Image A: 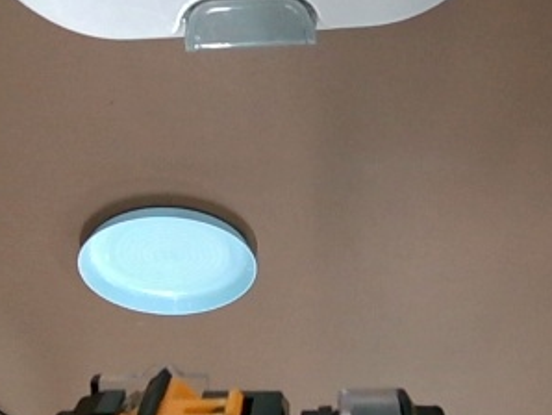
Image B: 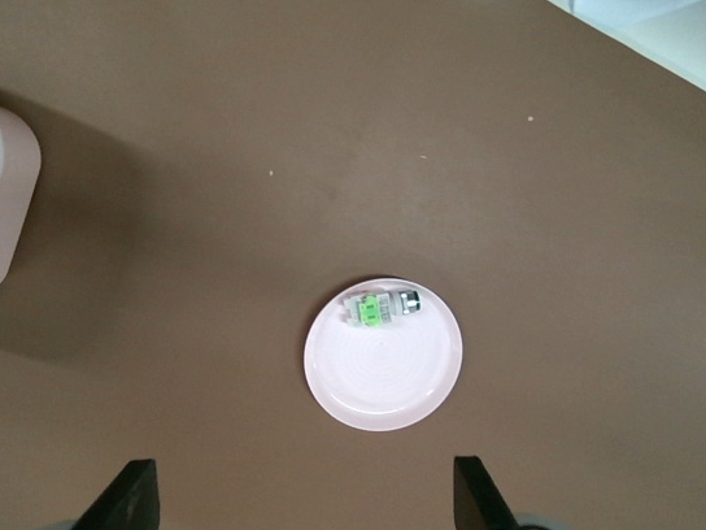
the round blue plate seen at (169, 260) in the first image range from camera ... 0.769 m
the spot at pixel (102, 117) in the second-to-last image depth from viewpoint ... 0.610 m
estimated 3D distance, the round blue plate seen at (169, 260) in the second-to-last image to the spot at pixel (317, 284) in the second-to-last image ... 0.174 m
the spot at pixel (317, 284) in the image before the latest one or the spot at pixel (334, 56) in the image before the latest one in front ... the spot at pixel (334, 56) in the image before the latest one
